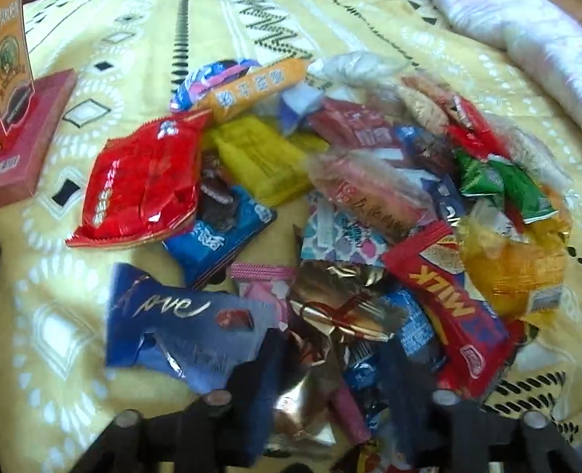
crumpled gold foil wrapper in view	Y
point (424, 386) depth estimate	0.075 m
